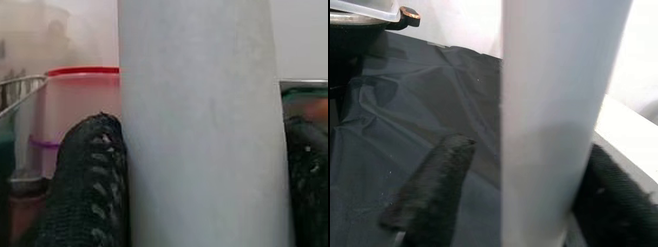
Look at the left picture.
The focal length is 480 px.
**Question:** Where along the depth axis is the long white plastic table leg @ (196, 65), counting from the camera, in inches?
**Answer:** The long white plastic table leg @ (196, 65) sits about 3.3 in away.

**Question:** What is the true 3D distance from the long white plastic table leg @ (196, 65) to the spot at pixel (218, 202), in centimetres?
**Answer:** Looks like 2.4 cm.

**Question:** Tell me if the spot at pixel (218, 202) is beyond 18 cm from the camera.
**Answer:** no

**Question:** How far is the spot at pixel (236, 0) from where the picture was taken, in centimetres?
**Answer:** It's roughly 8.6 cm from the lens.

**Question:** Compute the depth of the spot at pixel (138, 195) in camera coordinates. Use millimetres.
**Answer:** 82 mm or so.

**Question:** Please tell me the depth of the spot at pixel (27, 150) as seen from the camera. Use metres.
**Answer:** Looks like 0.539 m.

